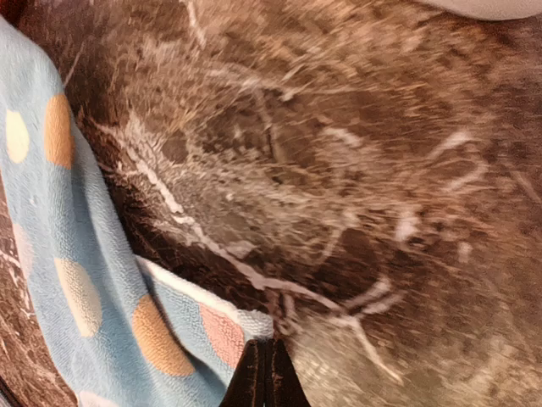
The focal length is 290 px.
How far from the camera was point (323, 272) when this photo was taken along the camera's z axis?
120mm

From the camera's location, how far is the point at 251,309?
0.129 m

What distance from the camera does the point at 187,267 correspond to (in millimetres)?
137

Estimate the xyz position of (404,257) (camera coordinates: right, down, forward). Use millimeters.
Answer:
(59, 22, 111)

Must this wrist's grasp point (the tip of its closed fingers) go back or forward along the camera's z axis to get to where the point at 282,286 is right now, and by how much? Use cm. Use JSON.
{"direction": "forward", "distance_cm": 3.2}

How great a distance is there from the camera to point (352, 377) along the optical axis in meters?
0.117

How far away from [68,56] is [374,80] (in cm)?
20.6

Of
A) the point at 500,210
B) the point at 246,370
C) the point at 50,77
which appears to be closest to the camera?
the point at 246,370

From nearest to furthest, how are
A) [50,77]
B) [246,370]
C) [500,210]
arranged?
[246,370] → [500,210] → [50,77]

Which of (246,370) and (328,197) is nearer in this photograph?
(246,370)

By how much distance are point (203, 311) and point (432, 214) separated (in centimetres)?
10.3

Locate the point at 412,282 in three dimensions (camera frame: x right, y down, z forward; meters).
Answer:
(0.064, 0.034, 0.110)

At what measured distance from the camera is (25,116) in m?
0.146

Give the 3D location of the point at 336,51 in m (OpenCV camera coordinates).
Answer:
(0.033, -0.068, 0.115)

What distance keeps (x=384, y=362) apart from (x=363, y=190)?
0.081 meters

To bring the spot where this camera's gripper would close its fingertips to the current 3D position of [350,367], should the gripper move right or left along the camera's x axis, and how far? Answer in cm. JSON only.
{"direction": "right", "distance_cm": 4.1}

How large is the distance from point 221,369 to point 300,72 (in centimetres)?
13.6

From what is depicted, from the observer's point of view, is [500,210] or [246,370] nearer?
[246,370]

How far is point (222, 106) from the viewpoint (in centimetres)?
13.0

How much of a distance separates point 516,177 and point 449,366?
0.093m

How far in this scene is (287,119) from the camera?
0.401ft

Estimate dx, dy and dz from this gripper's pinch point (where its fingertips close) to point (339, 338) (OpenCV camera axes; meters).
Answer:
(0.034, 0.009, 0.025)

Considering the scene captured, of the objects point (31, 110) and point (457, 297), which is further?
point (31, 110)

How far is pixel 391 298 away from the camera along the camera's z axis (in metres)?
0.113

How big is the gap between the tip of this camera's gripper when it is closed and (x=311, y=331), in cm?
3.6

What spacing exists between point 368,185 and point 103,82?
16.1 cm

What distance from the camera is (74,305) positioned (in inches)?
4.82
